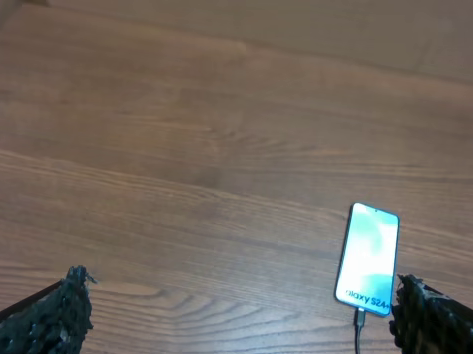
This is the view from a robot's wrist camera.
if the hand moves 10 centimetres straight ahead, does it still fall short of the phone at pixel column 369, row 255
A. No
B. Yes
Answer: B.
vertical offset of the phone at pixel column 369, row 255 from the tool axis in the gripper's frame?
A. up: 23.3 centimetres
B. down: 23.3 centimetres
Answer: B.
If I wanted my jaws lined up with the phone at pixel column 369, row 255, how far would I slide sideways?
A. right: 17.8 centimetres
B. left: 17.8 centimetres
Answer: A.
